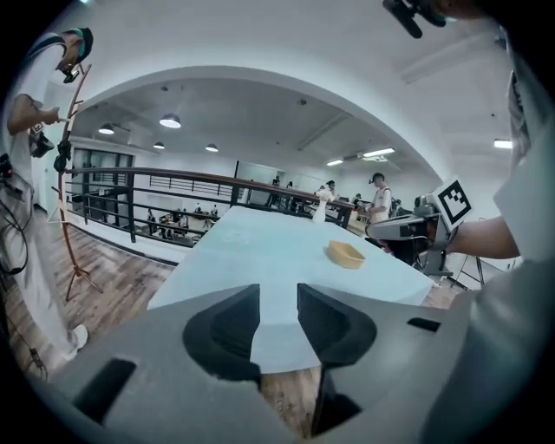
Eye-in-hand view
**What's the depth of the spot at pixel <361, 129> in this frame? (in mm) Tell me briefly.**
Roughly 3198 mm from the viewpoint.

**For the spot at pixel <225, 243> and the spot at pixel <388, 179>, which is farther from the camera? Tell me briefly.**
The spot at pixel <388, 179>.

**Please tell me whether the spot at pixel <253, 241> or the spot at pixel <276, 268> is farther from the camera. Tell me briefly.**
Farther: the spot at pixel <253, 241>

**Report the depth value at the spot at pixel <378, 246>. (in mm) Answer in a sentence.**
The depth is 1230 mm.

**please estimate depth for the spot at pixel <388, 280>
(in mm) Tell me briefly.**
Approximately 378 mm.

**Between the spot at pixel <225, 243> and the spot at pixel <378, 246>, what's the distance? (in mm) Answer in a sentence.**
That's roughly 1537 mm.

